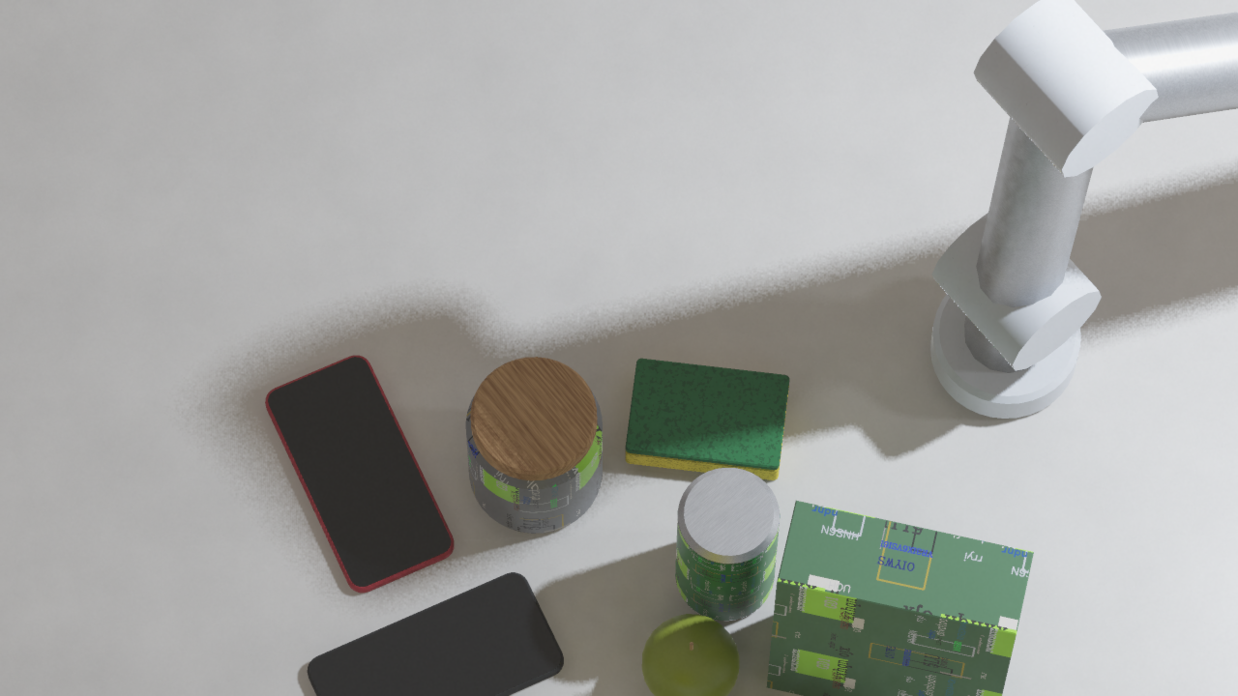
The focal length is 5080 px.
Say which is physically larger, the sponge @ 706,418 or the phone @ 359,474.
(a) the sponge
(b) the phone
(b) the phone
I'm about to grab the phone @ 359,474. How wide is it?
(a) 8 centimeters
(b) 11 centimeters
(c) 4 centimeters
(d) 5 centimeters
(a) 8 centimeters
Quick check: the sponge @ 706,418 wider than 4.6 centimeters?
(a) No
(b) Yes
(b) Yes
